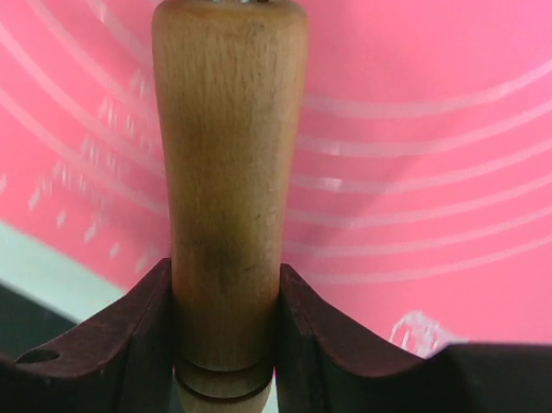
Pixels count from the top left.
Relative to the camera, is the point at [423, 292] farther off than the point at [185, 310]?
a) Yes b) No
Answer: a
Distance of the point at [496, 189] from camera < 4 in?
a) No b) Yes
Answer: a
Depth of the point at [153, 242] from the viewer?
a) 3.4 in b) 5.6 in
Answer: b
From where this photo was taken, how far away is the point at [462, 139]?
a) 2.6 in b) 1.3 in c) 0.6 in d) 5.2 in
Answer: d
From this vantage point, how far off is the point at [488, 273]?
a) 4.3 in b) 6.4 in c) 2.9 in
Answer: b
